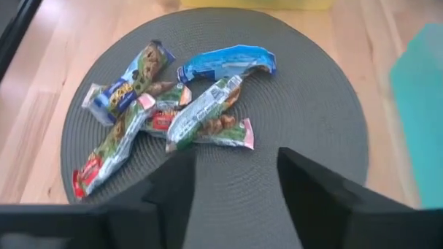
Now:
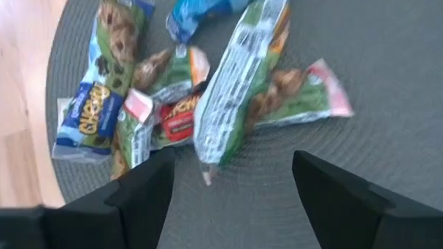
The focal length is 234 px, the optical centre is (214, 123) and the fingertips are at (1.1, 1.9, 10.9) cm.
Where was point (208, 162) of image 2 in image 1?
[171, 140]
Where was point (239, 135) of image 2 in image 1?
[193, 134]
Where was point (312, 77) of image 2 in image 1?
[241, 124]
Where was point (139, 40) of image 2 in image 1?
[159, 71]
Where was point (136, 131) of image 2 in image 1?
[139, 112]
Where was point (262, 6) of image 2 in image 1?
[228, 81]
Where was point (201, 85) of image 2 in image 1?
[182, 106]
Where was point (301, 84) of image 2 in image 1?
[234, 125]
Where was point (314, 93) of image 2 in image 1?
[238, 131]
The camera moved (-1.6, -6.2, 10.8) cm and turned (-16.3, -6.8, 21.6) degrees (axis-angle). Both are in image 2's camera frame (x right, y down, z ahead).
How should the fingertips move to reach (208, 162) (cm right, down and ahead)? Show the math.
Match in image 1: (171, 140)
Lens distortion: small
Without the rotation = (171, 140) rotated by (16.3, 6.8, -21.6) degrees = (195, 84)
Disparity in y = 84 - 162 = -78 px
Pixels from centre = 84 - 123 = -39 px
Depth = (focal length * move down - pixels from centre * move ahead) / disparity = (234 * (-6.2) - (-39) * 10.8) / (-78) = (-1450.8 - (-421.2)) / (-78) = -1029.6 / (-78) = 13.2 cm
Right of the camera = (x - centre x) * depth / focal length = (208 - 214) * 13.2 / 234 = -0.3 cm
Down from the camera = (y - centre y) * depth / focal length = (162 - 123) * 13.2 / 234 = 2.2 cm
Offset = (right, down, depth) - fingertips = (-0.3, 2.2, 13.2) - (1.1, 1.9, 10.9) = (-1.4, 0.3, 2.3) cm
Is that point where the fingertips would close? no
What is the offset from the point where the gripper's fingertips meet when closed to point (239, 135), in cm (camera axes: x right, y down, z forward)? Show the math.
Match in image 1: (193, 134)
Lens distortion: small
Without the rotation = (193, 134) rotated by (16.3, 6.8, -21.6) degrees = (213, 70)
Disparity in y = 70 - 135 = -65 px
Pixels from centre = 70 - 123 = -53 px
Depth = (focal length * move down - pixels from centre * move ahead) / disparity = (234 * (-6.2) - (-53) * 10.8) / (-65) = (-1450.8 - (-572.4)) / (-65) = -878.4 / (-65) = 13.5 cm
Right of the camera = (x - centre x) * depth / focal length = (239 - 214) * 13.5 / 234 = 1.4 cm
Down from the camera = (y - centre y) * depth / focal length = (135 - 123) * 13.5 / 234 = 0.7 cm
Offset = (right, down, depth) - fingertips = (1.4, 0.7, 13.5) - (1.1, 1.9, 10.9) = (0.3, -1.2, 2.6) cm
Is that point where the fingertips would close? no
